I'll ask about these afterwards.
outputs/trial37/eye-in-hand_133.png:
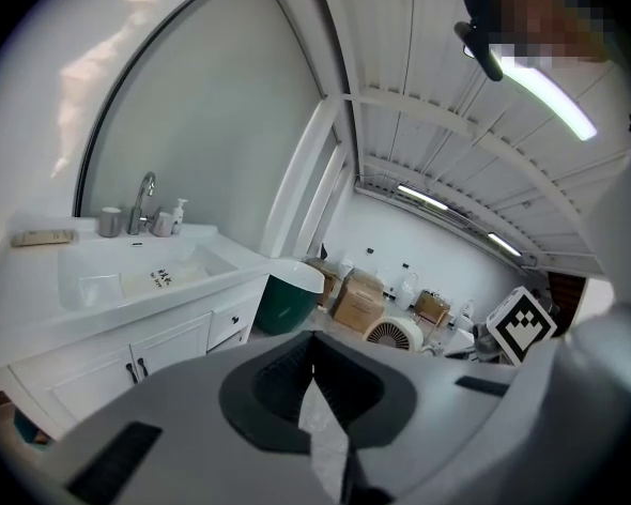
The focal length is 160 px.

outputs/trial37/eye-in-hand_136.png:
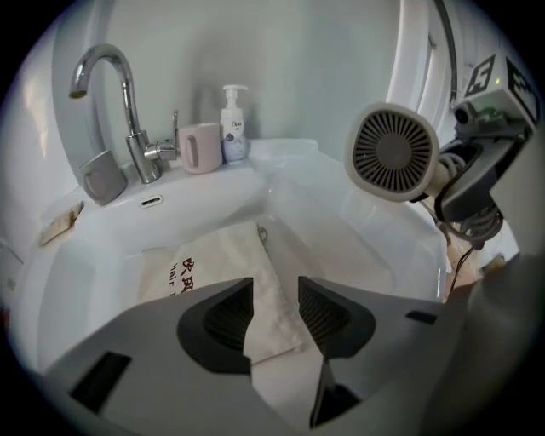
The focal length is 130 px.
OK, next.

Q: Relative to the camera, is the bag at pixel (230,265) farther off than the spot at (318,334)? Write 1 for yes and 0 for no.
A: 1
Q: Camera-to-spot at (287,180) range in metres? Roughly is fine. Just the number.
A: 0.3
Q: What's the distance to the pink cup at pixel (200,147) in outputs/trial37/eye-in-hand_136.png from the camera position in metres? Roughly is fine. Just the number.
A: 0.2
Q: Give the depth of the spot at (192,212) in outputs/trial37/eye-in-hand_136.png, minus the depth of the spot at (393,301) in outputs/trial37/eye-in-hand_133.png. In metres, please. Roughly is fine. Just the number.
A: -4.1
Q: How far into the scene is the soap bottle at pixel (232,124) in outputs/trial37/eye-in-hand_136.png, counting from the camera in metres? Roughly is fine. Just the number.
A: 0.2
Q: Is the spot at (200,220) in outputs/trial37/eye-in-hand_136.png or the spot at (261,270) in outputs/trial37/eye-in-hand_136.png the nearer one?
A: spot at (261,270) in outputs/trial37/eye-in-hand_136.png
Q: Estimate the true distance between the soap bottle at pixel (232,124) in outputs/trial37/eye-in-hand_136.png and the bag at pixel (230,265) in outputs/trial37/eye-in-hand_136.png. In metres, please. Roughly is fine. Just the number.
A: 0.3
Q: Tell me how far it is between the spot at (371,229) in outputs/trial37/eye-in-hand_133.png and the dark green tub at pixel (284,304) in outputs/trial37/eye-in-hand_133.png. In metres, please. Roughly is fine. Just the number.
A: 4.1
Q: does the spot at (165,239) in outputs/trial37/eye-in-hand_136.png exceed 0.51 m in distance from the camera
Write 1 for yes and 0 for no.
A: 0
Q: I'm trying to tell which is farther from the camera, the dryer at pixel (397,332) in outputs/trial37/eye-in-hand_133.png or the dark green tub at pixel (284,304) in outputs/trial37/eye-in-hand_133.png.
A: dark green tub
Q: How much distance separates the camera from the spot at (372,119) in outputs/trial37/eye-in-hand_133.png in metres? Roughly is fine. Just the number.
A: 2.1
